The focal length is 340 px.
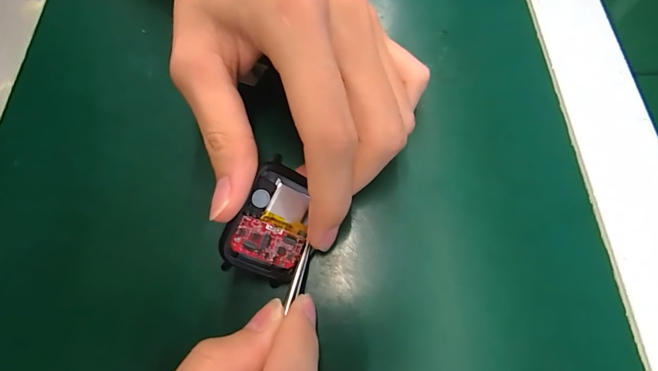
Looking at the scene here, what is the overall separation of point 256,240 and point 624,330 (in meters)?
0.152

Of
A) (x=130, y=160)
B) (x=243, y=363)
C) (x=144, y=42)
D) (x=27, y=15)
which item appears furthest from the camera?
(x=27, y=15)

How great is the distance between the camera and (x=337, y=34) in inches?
4.73

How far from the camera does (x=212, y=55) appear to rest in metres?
0.135

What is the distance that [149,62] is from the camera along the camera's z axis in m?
0.200

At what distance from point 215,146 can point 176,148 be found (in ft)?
0.200

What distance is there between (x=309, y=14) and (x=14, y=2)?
205.8 cm

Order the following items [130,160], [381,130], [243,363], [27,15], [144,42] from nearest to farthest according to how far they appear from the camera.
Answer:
[243,363] < [381,130] < [130,160] < [144,42] < [27,15]

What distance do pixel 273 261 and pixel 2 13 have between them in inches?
80.38

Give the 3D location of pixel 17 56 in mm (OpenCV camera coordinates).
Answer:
(-1370, -567, 1491)

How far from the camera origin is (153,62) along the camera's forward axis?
19.9 cm

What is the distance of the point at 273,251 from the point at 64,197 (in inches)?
4.63

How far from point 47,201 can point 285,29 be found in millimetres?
154

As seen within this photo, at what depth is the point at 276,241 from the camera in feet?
0.460

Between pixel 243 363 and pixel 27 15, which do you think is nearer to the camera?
pixel 243 363

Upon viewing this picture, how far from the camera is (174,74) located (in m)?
0.137

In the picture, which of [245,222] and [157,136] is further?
[157,136]

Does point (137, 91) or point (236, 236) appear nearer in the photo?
point (236, 236)

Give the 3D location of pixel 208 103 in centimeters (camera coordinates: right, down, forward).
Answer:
(-4.7, -3.2, 13.2)

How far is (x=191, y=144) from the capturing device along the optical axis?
18.0cm

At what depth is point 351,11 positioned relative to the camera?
121mm

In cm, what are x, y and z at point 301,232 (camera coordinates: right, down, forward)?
(-1.2, 2.0, 14.4)

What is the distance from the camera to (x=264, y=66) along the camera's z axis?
19.1cm
